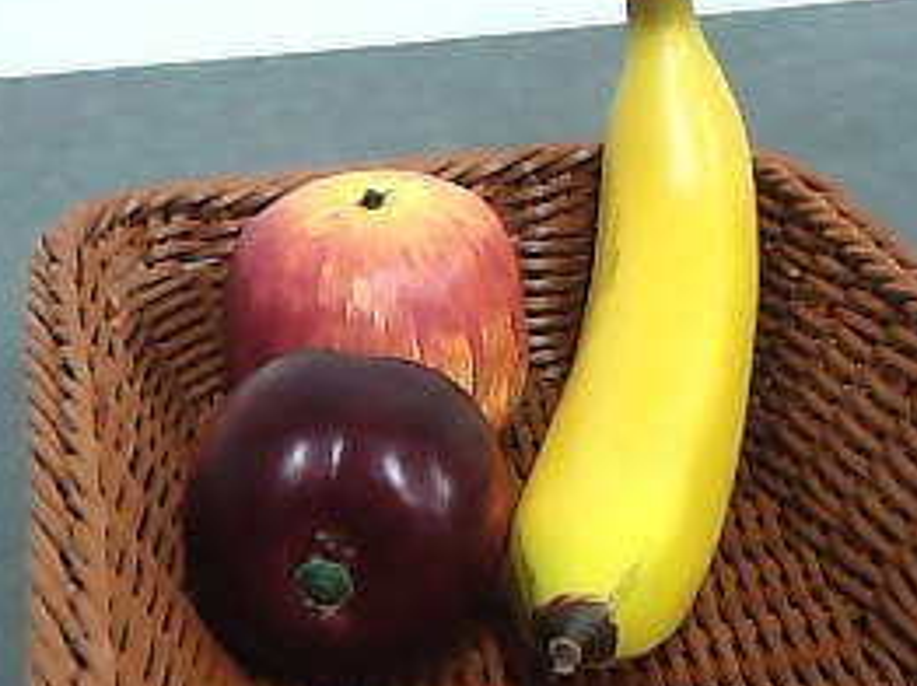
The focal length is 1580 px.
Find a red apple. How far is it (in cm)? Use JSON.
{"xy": [376, 260], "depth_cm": 34.1}
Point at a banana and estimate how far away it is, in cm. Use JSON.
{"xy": [617, 523], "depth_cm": 29.2}
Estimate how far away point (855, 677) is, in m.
0.31
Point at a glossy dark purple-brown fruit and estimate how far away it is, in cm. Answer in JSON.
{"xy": [351, 481], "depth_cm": 28.8}
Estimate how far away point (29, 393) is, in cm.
32.2
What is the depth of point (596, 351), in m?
0.34
